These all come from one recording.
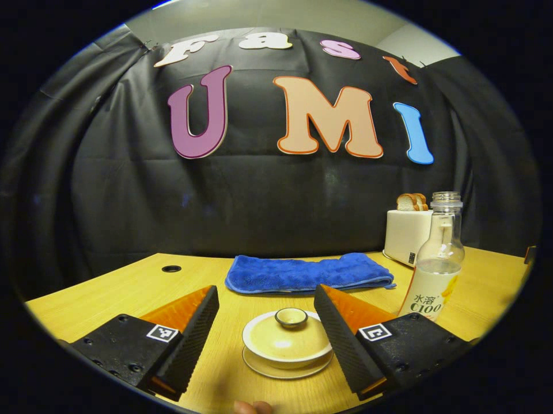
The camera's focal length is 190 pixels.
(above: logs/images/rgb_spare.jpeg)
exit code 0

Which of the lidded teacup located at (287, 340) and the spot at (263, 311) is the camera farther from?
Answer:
the spot at (263, 311)
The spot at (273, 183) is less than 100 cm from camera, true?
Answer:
yes
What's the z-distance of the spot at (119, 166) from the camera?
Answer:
43.9 cm
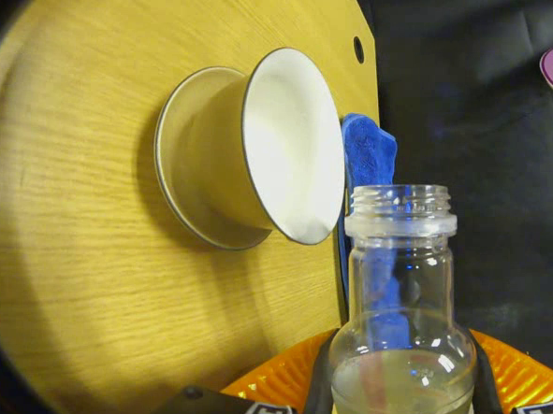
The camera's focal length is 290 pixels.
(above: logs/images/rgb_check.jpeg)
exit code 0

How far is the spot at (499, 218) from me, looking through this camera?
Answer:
37.2 cm
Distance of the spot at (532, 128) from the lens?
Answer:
33.1 cm
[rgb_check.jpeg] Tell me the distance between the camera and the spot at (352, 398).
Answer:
8.2 cm
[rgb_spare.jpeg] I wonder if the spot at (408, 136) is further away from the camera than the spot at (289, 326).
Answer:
yes
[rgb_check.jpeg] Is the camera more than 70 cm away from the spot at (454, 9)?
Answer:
no
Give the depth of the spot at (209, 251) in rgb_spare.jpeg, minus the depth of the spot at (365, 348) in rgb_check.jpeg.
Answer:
45.4 cm
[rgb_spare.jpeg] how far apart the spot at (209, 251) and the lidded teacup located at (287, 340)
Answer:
48.9 cm
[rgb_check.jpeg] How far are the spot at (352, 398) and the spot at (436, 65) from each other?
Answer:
63.2 cm
